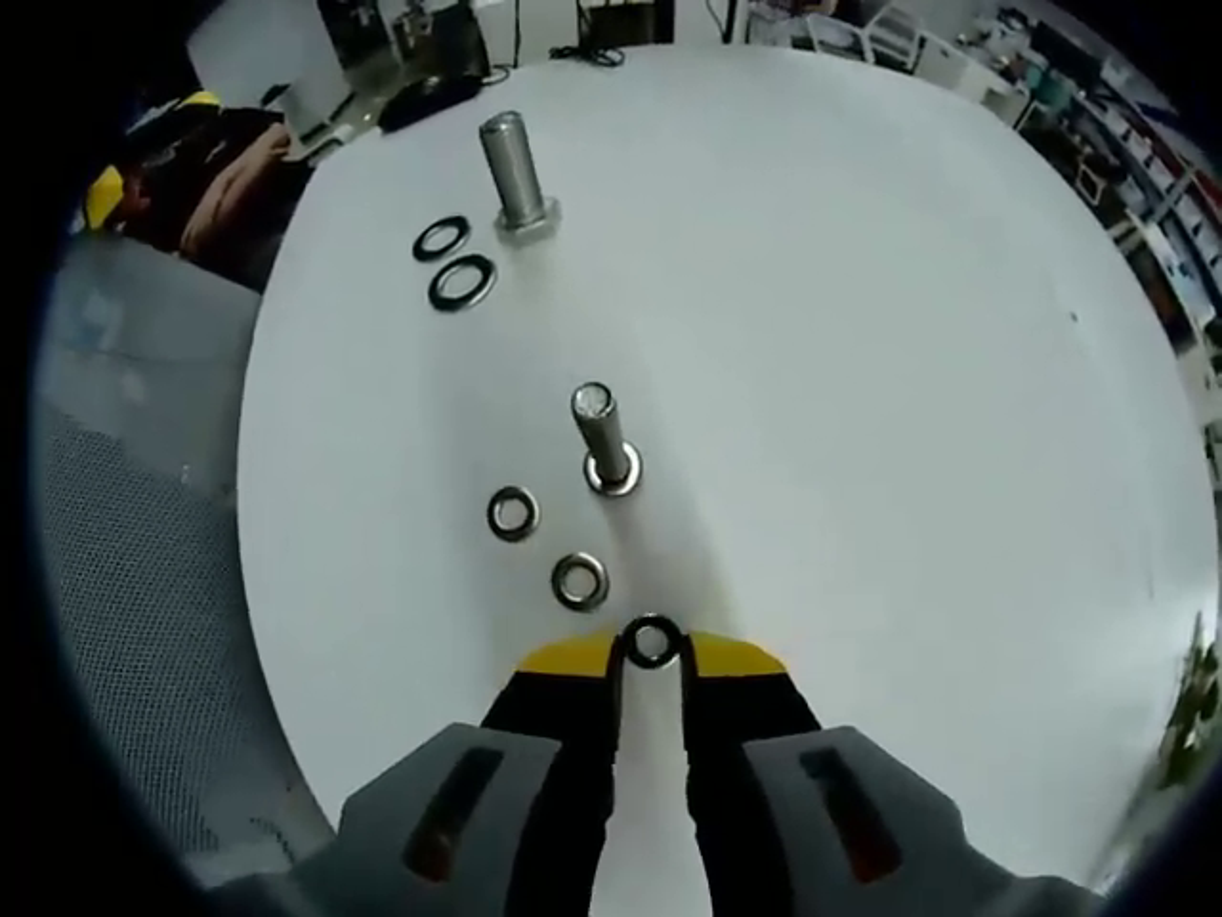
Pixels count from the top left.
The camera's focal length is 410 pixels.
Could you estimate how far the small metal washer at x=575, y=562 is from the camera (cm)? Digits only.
13.1

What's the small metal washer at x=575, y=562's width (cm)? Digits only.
1.9

